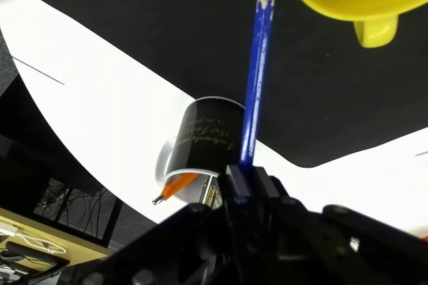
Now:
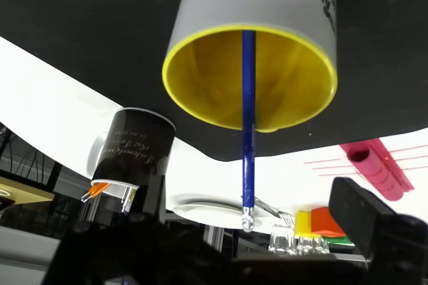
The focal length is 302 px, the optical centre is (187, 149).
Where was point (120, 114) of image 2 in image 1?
[192, 105]
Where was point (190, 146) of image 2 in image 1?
[268, 148]
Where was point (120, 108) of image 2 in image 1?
[192, 101]
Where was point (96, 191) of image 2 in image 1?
[169, 192]
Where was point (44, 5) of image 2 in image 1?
out of view
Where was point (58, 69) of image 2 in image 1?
[130, 56]
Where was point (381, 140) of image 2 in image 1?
out of view
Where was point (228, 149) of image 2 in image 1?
[315, 145]
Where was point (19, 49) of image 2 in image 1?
[93, 36]
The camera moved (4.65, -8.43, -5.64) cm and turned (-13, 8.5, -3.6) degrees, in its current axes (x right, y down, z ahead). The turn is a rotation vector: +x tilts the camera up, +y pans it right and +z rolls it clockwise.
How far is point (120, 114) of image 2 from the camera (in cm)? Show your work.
Same point in image 1: (192, 105)
Lens distortion: small
With the camera's turn undone = (192, 105) rotated by (13, -8.5, 3.6) degrees = (151, 30)
Disparity in y = 30 − 114 = -84 px
Pixels from centre = 30 − 149 = -119 px
Depth = (focal length × move down − pixels from centre × move ahead) ÷ disparity = (302 × (-8.43) − (-119) × (-5.64)) ÷ (-84) = (-2545.86 − 671.16) ÷ (-84) = -3217.02 ÷ (-84) = 38.3 cm
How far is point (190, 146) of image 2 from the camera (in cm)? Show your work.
Same point in image 1: (268, 148)
Lens distortion: small
With the camera's turn undone = (268, 148) rotated by (13, -8.5, 3.6) degrees = (225, 83)
Disparity in y = 83 − 146 = -63 px
Pixels from centre = 83 − 149 = -66 px
Depth = (focal length × move down − pixels from centre × move ahead) ÷ disparity = (302 × (-8.43) − (-66) × (-5.64)) ÷ (-63) = (-2545.86 − 372.24) ÷ (-63) = -2918.1 ÷ (-63) = 46.3 cm
